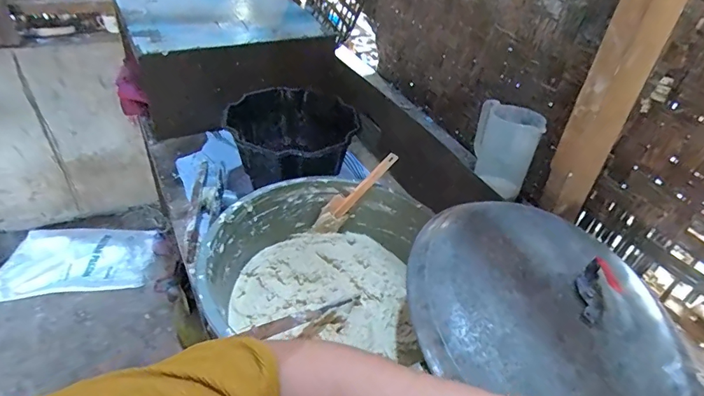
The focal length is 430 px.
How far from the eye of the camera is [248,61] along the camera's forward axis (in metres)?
1.240

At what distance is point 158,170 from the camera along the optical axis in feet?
3.539

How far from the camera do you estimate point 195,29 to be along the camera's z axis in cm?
119.6

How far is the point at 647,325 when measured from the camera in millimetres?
598

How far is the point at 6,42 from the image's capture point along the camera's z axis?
1514mm

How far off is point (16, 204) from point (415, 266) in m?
1.920

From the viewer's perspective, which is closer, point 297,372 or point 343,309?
point 297,372

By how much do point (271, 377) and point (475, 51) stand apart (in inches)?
34.82

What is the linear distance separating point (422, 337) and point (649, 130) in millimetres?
510

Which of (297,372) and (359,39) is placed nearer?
(297,372)

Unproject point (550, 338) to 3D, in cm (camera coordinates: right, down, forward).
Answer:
(24.4, 17.3, 53.4)

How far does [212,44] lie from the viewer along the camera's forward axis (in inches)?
45.56

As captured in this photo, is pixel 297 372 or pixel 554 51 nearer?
pixel 297 372

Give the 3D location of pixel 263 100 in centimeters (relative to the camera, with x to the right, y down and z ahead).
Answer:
(-20.3, -22.4, 100.2)

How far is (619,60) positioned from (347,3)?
1066 mm

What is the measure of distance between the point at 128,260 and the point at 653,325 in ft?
5.836

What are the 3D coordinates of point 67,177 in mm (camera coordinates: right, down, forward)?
(-1206, -88, 1842)

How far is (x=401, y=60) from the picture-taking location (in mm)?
1301

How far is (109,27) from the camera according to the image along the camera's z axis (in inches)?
63.27

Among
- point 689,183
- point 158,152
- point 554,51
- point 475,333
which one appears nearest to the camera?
point 475,333

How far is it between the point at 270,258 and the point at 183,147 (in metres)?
0.539

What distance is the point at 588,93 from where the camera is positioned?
671 mm

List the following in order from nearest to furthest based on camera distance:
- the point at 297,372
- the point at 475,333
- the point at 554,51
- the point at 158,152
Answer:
the point at 297,372
the point at 475,333
the point at 554,51
the point at 158,152
